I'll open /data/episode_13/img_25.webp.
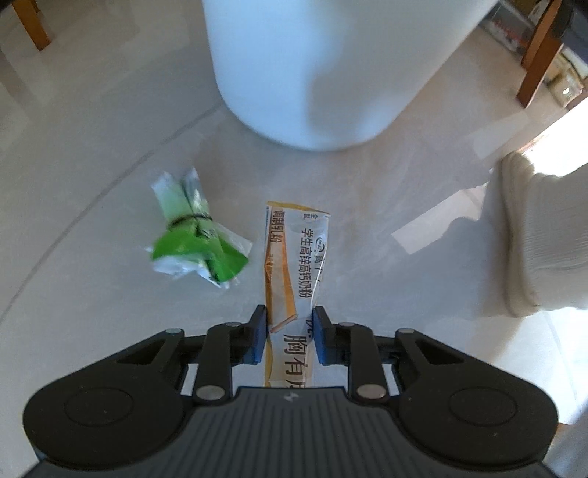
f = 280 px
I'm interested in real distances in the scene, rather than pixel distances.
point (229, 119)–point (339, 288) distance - 20.4 centimetres
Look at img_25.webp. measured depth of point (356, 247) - 25.2 centimetres
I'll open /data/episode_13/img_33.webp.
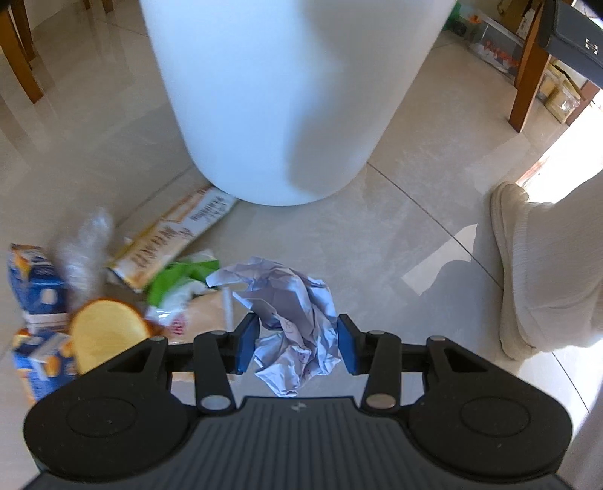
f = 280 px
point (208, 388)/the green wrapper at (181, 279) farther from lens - the green wrapper at (181, 279)
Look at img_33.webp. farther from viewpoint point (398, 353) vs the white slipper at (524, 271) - the white slipper at (524, 271)
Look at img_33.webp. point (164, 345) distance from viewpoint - 8.4 centimetres
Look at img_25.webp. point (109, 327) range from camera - 19.9 centimetres
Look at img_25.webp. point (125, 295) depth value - 20.9 centimetres
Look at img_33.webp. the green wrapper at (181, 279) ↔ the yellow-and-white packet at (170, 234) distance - 4.1 centimetres
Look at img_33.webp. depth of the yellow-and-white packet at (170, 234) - 21.9 centimetres
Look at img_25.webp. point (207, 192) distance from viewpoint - 24.3 centimetres
